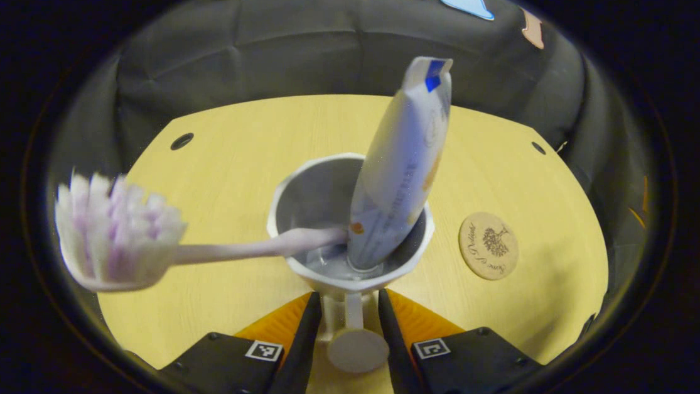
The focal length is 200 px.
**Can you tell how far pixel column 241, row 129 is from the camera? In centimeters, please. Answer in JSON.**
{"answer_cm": 33.5}

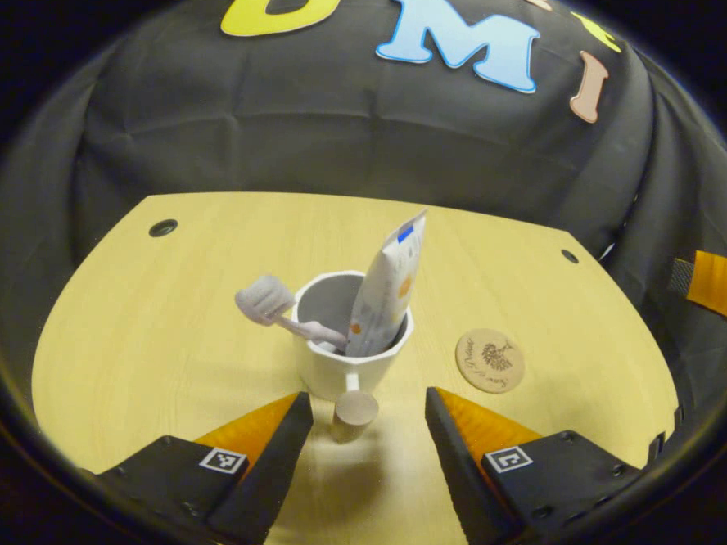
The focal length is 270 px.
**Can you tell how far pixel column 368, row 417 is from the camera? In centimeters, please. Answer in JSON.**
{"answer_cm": 13.0}

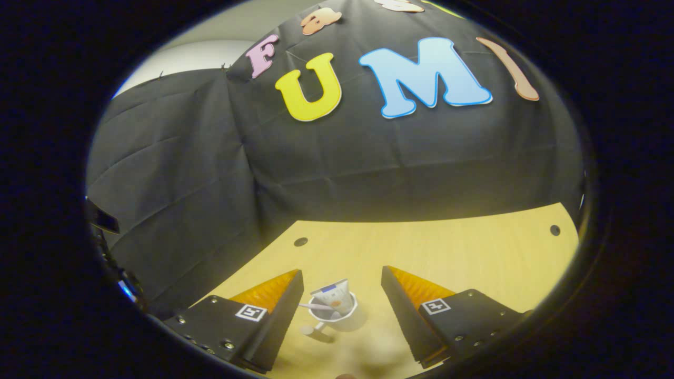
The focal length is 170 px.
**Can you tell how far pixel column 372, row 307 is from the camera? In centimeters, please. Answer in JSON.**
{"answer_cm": 24.3}

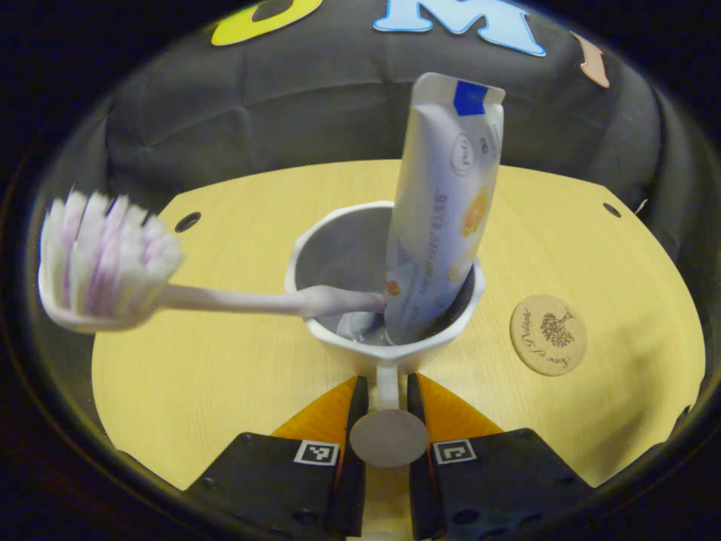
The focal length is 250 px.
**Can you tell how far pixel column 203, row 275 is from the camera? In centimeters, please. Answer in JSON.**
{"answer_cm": 28.0}

